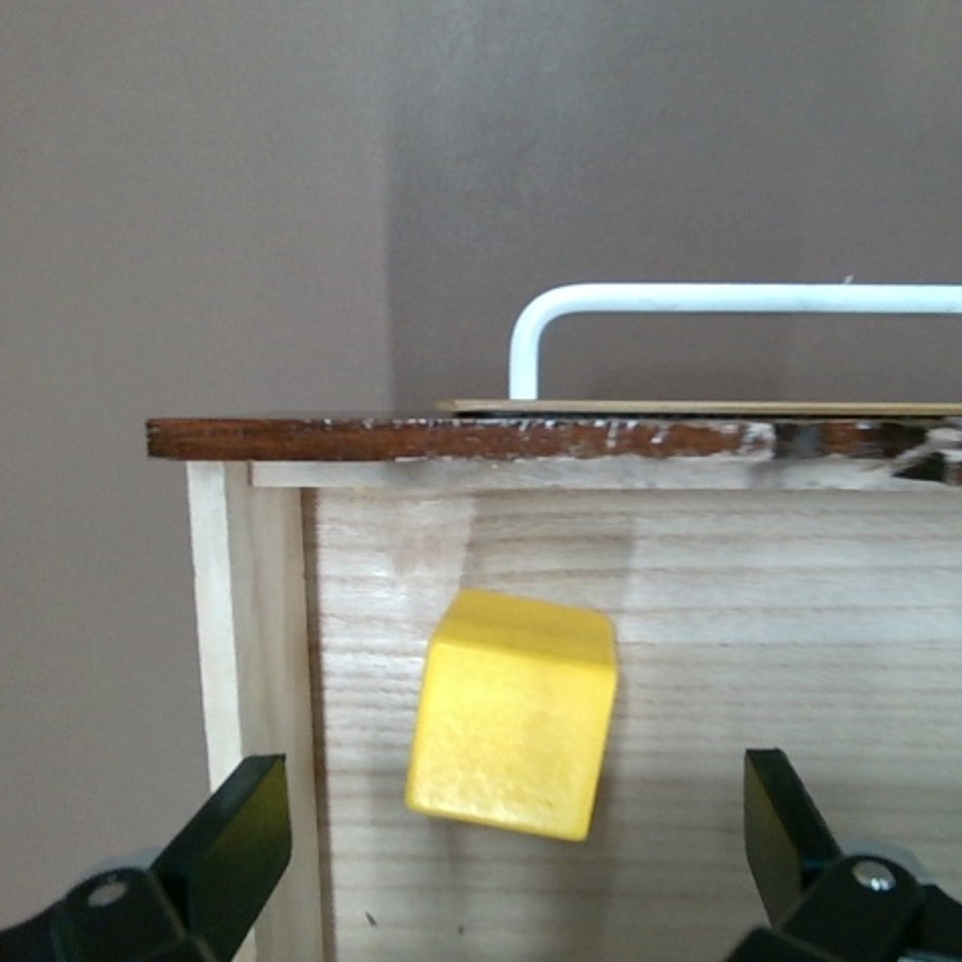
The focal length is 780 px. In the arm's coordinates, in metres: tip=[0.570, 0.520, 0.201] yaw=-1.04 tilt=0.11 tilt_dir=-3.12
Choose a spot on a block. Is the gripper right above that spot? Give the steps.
Block: at (514, 712)
Where the gripper would land: (531, 687)
Error right in the picture ≈ -0.005 m
Error up in the picture ≈ -0.006 m
Picture right, in the arm's axes = (cos(yaw), sin(yaw)) = (cos(-1.04), sin(-1.04)) = (0.506, -0.862)
Picture up, in the arm's axes = (-sin(yaw), cos(yaw)) = (0.862, 0.506)
Move = error right × picture right + error up × picture up = -0.005 × (0.506, -0.862) + (-0.006) × (0.862, 0.506) = (-0.008, 0.001) m
Goal = tip + move = (0.570, 0.520) + (-0.008, 0.001) = (0.562, 0.521) m
Distance to move = √((-0.008)² + 0.001²) = 0.008 m
Lined up (within 0.02 m)? 0.008 < 0.02, so yes
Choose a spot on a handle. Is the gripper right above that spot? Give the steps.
Handle: at (824, 301)
Where the gripper would land: (531, 687)
Error right in the picture ≈ 0.075 m
Error up in the picture ≈ 0.095 m
Picture right, in the arm's axes = (cos(yaw), sin(yaw)) = (cos(-1.04), sin(-1.04)) = (0.506, -0.862)
Picture up, in the arm's axes = (-sin(yaw), cos(yaw)) = (0.862, 0.506)
Move = error right × picture right + error up × picture up = 0.075 × (0.506, -0.862) + 0.095 × (0.862, 0.506) = (0.120, -0.017) m
Goal = tip + move = (0.570, 0.520) + (0.120, -0.017) = (0.690, 0.503) m
Distance to move = √(0.120² + (-0.017)²) = 0.121 m
Lined up (within 0.02 m)? 0.121 ≥ 0.02, so no
